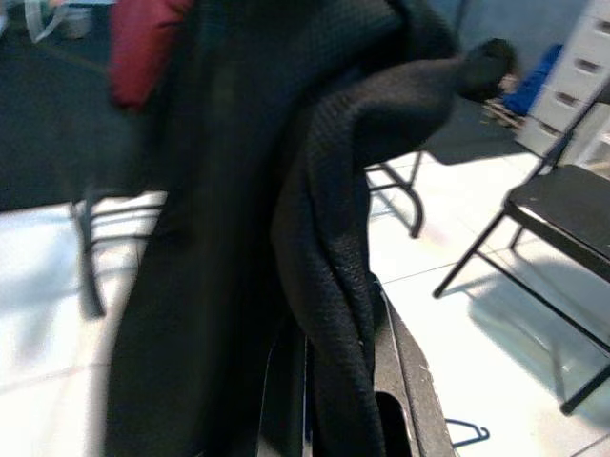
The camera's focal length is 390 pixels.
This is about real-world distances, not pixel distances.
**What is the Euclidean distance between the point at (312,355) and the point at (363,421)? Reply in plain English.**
Straight-line distance, the point at (312,355) to the point at (363,421): 1.3 cm.

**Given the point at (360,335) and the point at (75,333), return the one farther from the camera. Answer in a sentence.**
In this photo, of the point at (360,335) and the point at (75,333), the more distant one is the point at (75,333).

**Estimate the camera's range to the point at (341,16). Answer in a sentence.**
Measured from the camera, the point at (341,16) is 6.4 cm away.

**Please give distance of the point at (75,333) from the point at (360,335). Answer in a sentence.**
Measured point to point, the point at (75,333) and the point at (360,335) are 107.6 cm apart.

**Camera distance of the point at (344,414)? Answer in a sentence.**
From where the picture was taken, the point at (344,414) is about 6.2 cm away.

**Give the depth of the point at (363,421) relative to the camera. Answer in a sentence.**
The point at (363,421) has a depth from the camera of 6.1 cm.

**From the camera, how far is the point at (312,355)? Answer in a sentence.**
Relative to the camera, the point at (312,355) sits at a depth of 6.8 cm.

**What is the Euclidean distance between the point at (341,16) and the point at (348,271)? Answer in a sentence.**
Measured in 3D, the distance from the point at (341,16) to the point at (348,271) is 4.2 cm.

